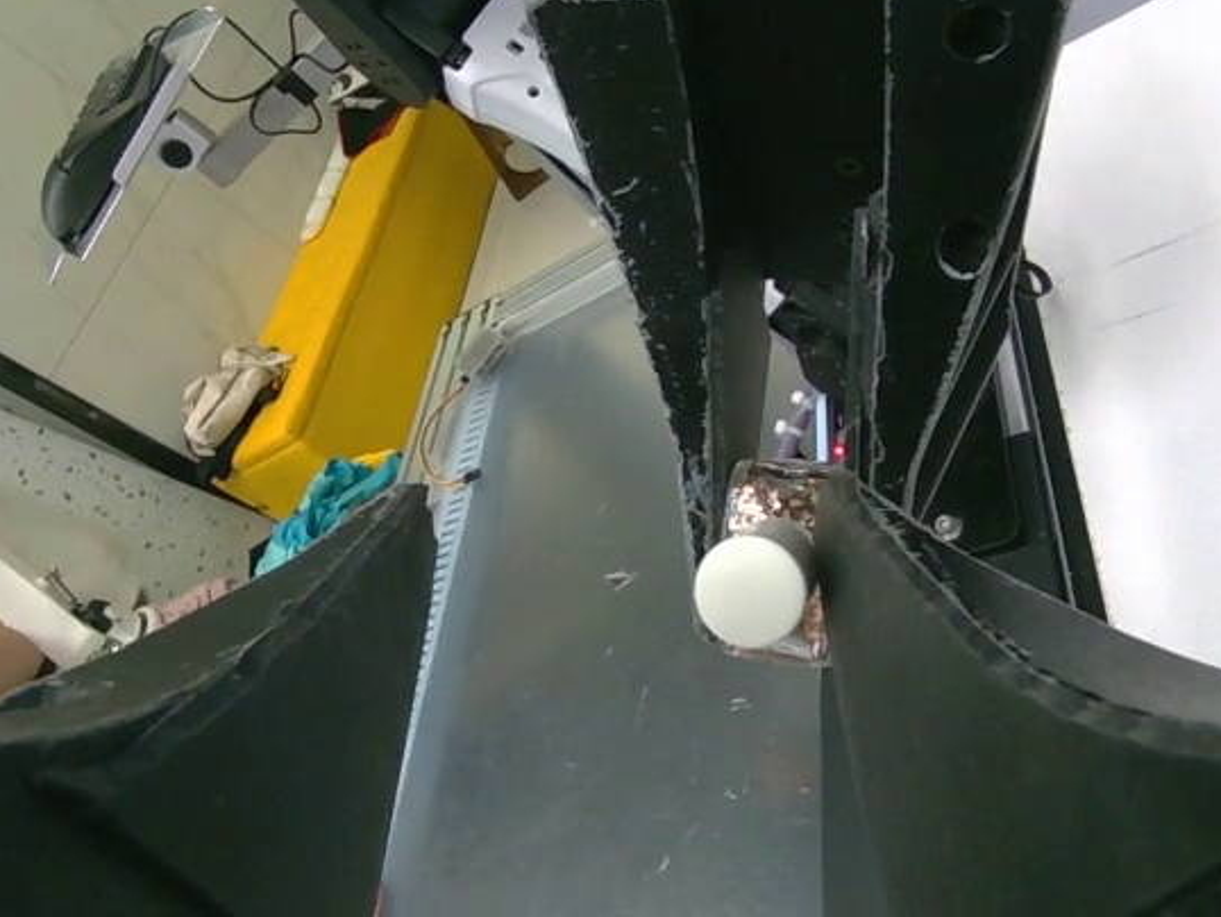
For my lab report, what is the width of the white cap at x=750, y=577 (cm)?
About 1.6 cm across.
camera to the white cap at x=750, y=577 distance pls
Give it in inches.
5.5 in.
